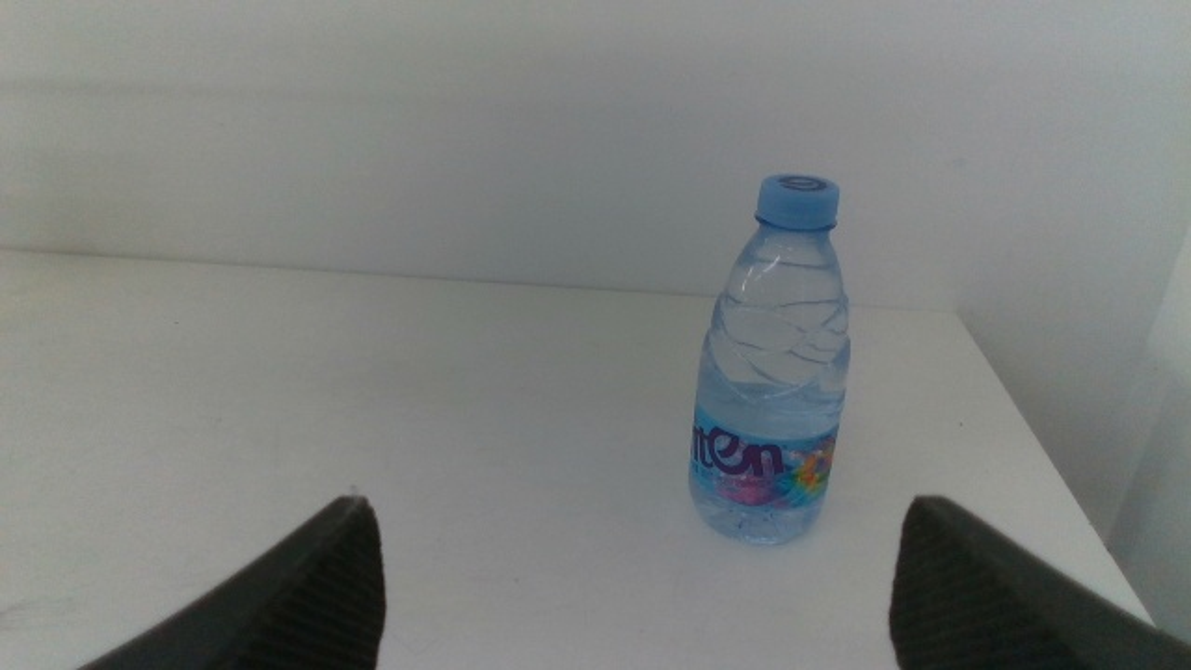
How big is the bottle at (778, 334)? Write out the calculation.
True size ≈ 16.5 cm
Opposite edges: (751, 542), (799, 175)
Size in pixels = √((799 − 751)² + (542 − 175)²) = 370 px
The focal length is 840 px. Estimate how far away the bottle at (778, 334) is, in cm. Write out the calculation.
Distance from the camera = focal length × true size ÷ size in pixels = 840 × 16.5 ÷ 370 = 37.5 cm
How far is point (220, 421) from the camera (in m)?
0.47
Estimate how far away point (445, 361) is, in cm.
54.3
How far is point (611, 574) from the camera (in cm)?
36.7
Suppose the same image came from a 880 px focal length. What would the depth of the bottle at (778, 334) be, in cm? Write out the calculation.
Distance from the camera = focal length × true size ÷ size in pixels = 880 × 16.5 ÷ 370 = 39.2 cm
